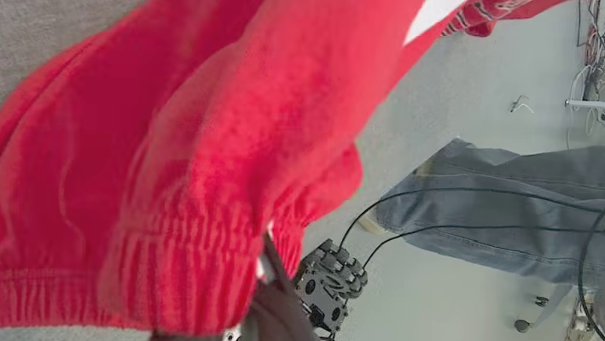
From the camera, how far is pixel column 466, row 185?
a: 317.3 centimetres b: 161.0 centimetres c: 625.3 centimetres d: 81.7 centimetres
d: 81.7 centimetres
how far is it pixel column 544, row 255 to pixel column 381, row 151
a: 49.0 centimetres b: 10.5 centimetres c: 29.3 centimetres d: 17.5 centimetres
a: 49.0 centimetres
What's the distance from my viewpoint to pixel column 395, row 135?
a: 68.9 centimetres b: 22.0 centimetres c: 38.9 centimetres d: 122.2 centimetres
c: 38.9 centimetres
how far away is pixel column 381, row 151 from the camera in this shot
a: 81.3 centimetres b: 8.0 centimetres c: 37.6 centimetres d: 17.4 centimetres
c: 37.6 centimetres
Please estimate how far pixel column 466, row 185 lies from pixel column 432, row 191.
a: 6.0 centimetres b: 10.1 centimetres
a: 6.0 centimetres
Judging from the image, how far is pixel column 395, row 135 from pixel column 604, row 176?
a: 25.9 centimetres b: 55.9 centimetres
b: 55.9 centimetres
Which of the two, pixel column 544, row 255 or pixel column 432, row 191, is further from the camera?
a: pixel column 432, row 191 b: pixel column 544, row 255
a: pixel column 432, row 191
